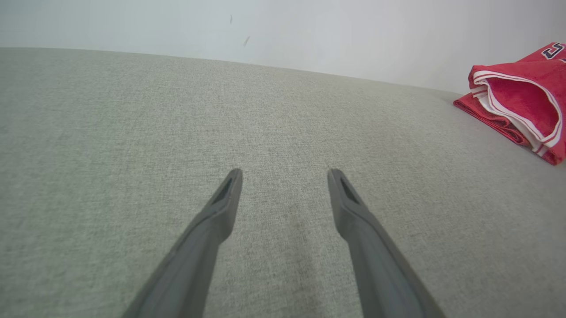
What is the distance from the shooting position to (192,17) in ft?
1.225

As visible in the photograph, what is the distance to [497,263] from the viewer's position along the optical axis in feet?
0.457

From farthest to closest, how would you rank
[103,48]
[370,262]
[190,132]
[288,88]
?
[103,48] > [288,88] > [190,132] > [370,262]

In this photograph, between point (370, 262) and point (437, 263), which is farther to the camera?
point (437, 263)

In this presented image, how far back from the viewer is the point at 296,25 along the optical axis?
434 mm

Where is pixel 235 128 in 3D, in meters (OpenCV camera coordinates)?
(-0.040, -0.032, 0.174)

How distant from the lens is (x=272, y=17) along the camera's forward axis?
41.3 cm

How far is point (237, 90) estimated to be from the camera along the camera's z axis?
22.3 cm

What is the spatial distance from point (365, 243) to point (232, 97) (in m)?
0.189

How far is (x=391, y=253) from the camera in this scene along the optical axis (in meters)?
0.061

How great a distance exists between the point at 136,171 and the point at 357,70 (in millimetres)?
562

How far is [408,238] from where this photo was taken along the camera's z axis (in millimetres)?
136

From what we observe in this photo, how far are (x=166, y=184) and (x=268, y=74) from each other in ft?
0.695

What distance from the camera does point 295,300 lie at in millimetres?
99

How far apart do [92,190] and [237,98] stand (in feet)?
0.462

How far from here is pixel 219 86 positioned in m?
0.223

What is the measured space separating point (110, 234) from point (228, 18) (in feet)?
1.408

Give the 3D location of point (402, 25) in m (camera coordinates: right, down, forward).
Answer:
(0.287, -0.342, 0.499)

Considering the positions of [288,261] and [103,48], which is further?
[103,48]

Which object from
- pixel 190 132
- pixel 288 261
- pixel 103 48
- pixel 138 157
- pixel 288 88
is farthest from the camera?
pixel 103 48

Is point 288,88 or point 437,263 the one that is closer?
point 437,263

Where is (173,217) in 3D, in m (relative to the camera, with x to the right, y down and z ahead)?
(-0.059, 0.027, 0.112)

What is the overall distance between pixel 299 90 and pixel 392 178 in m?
0.152
